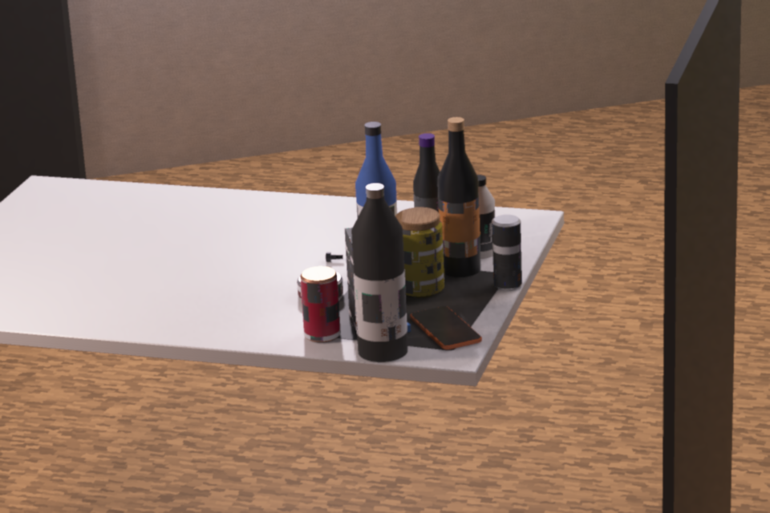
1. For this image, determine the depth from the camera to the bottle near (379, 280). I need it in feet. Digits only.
12.4
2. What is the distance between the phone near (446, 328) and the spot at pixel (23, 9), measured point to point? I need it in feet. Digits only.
9.1
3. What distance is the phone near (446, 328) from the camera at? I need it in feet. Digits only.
12.9
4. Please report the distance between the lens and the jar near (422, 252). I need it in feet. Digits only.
13.3
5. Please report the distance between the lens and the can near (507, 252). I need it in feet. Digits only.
13.3
